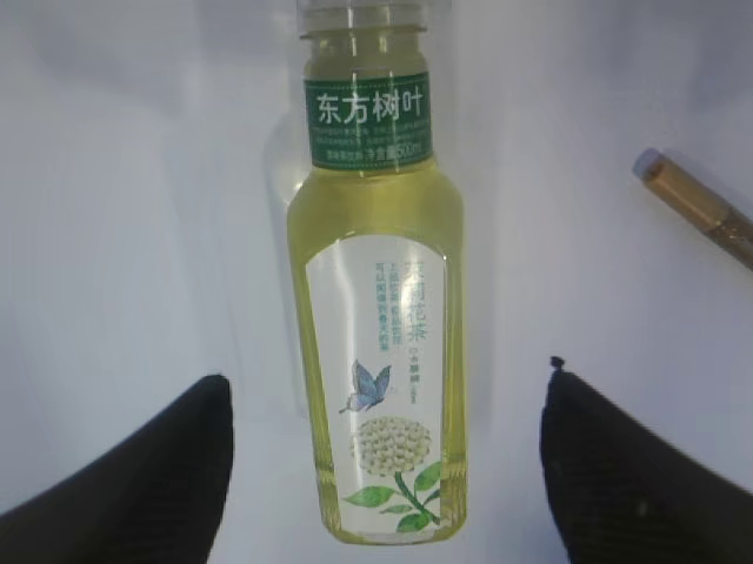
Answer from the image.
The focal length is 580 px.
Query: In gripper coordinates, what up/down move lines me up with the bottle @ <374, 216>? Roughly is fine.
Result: 0.02 metres up
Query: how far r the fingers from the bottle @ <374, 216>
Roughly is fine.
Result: 0.07 metres
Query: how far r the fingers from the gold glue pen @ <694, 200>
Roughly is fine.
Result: 0.17 metres
